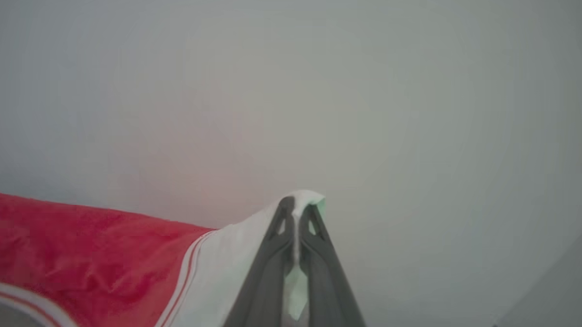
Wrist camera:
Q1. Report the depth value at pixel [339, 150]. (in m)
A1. 0.263 m.

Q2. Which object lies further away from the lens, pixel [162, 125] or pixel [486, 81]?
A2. Pixel [162, 125].

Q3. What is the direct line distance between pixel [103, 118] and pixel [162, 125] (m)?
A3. 0.092 m.

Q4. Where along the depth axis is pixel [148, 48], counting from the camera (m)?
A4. 0.265 m.

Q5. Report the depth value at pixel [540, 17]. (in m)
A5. 0.180 m.

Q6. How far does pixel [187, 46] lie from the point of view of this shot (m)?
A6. 0.254 m.

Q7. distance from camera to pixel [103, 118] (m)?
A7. 0.320 m.

